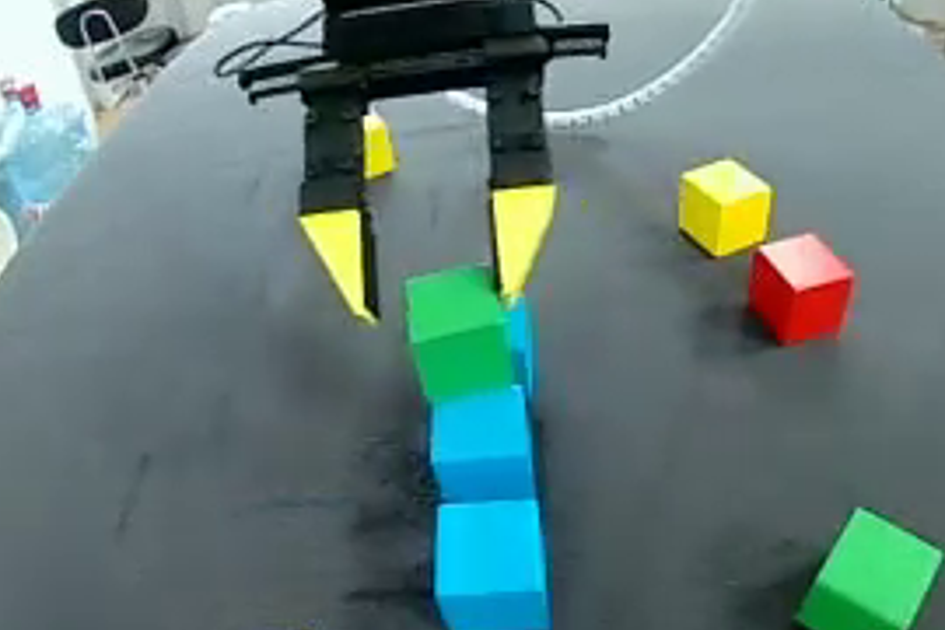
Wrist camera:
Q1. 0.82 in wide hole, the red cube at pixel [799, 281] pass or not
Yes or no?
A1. No

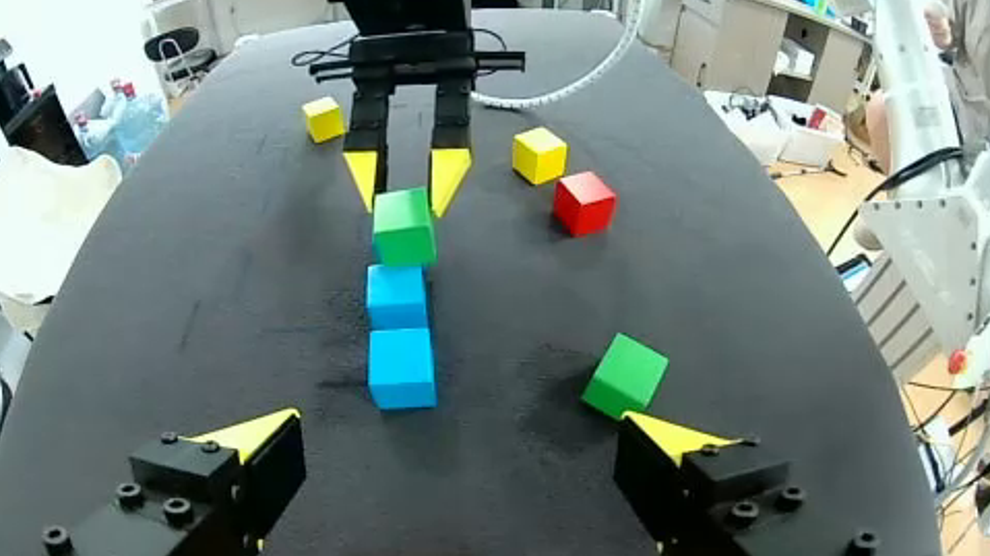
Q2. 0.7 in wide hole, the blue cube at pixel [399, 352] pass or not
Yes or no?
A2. No

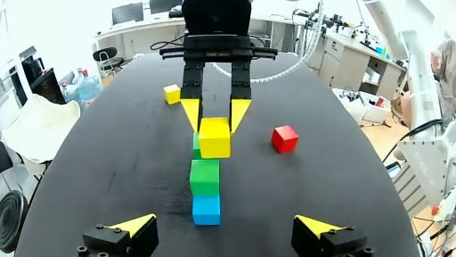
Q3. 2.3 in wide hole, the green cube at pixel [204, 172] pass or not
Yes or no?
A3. Yes

